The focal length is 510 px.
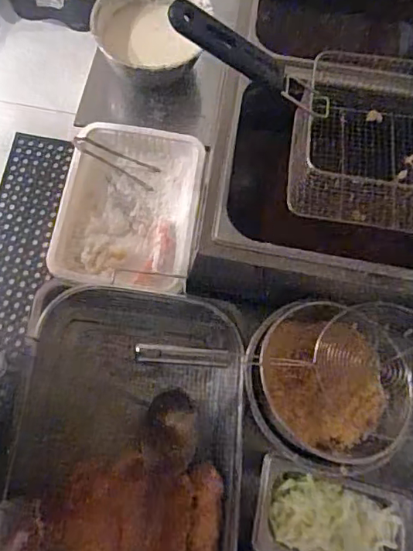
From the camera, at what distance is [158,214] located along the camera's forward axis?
811 millimetres

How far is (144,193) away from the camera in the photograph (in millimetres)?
812

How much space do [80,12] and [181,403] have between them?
1.70 meters

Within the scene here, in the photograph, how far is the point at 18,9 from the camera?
190.2 centimetres

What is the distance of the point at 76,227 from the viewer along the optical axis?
30.15 inches

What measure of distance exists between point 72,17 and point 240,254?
5.571ft

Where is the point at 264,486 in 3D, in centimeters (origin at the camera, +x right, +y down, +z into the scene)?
(6.3, 24.8, 67.3)

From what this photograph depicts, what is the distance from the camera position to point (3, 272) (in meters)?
0.99

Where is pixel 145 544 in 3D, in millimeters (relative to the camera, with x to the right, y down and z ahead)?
(-77, 309, 637)

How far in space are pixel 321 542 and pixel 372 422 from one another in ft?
0.48

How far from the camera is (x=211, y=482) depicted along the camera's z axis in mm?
673

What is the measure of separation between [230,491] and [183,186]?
0.42m

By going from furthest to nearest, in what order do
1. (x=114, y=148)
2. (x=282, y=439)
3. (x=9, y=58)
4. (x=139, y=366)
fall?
(x=9, y=58) → (x=114, y=148) → (x=139, y=366) → (x=282, y=439)

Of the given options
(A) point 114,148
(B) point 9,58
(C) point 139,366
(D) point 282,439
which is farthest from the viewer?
(B) point 9,58

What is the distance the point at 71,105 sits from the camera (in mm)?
1822

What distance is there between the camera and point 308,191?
2.102 feet

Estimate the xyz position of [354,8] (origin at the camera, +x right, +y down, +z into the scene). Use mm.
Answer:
(245, -450, 856)

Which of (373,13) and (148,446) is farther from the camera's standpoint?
(373,13)

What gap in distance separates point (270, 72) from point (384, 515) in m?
0.53

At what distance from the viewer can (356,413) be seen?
0.69 metres

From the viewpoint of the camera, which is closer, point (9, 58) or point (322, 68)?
point (322, 68)

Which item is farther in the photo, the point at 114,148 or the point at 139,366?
the point at 114,148

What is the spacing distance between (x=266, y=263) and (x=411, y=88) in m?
0.32
